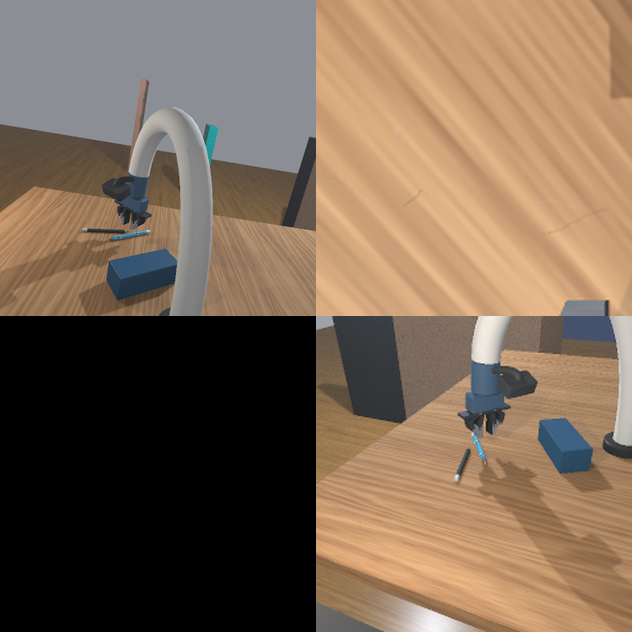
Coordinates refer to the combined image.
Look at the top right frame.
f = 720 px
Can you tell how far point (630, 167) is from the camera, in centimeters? 16.1 cm.
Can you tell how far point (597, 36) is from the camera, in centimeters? 15.3 cm.
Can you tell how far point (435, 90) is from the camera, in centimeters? 16.2 cm.
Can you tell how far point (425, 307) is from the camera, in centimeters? 18.2 cm.
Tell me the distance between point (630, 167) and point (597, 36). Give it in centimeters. They're about 3.1 cm apart.
